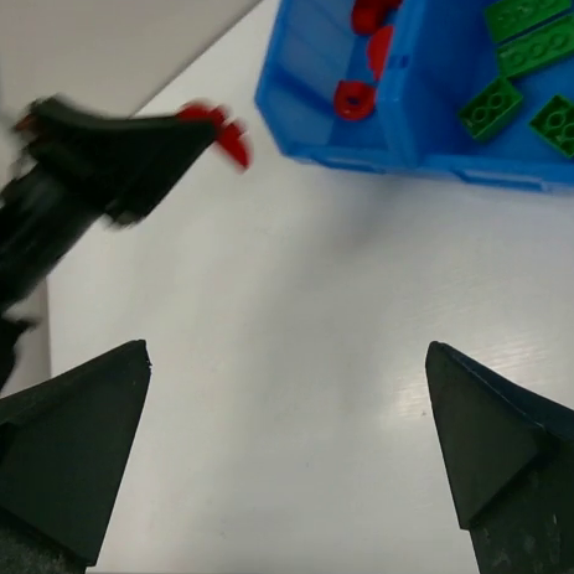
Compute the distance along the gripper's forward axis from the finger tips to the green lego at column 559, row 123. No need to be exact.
27 centimeters.
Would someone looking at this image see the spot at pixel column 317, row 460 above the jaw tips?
No.
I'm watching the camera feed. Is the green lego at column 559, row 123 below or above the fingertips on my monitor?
Above.
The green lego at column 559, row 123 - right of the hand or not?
Yes.
